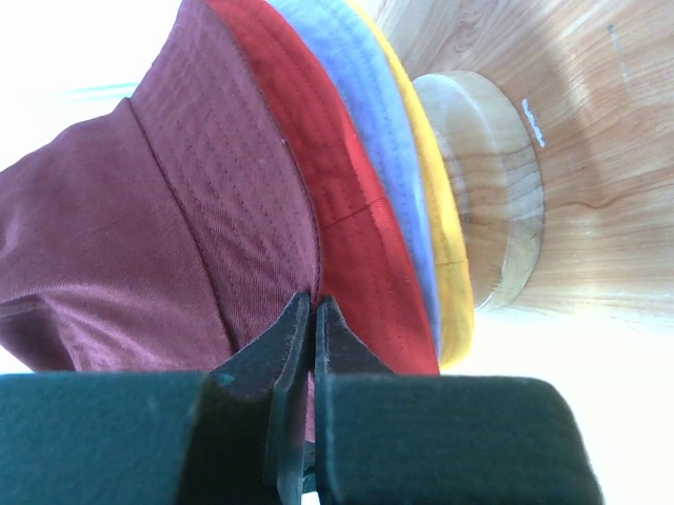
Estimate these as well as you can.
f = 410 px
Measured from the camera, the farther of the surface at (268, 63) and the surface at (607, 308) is the surface at (607, 308).
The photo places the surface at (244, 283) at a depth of 0.152 m.
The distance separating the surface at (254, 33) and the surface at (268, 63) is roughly 0.013 m.
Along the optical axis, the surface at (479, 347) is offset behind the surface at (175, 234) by 0.124 m.
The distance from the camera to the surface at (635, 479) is 0.182 m.
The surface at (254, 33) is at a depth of 0.150 m.
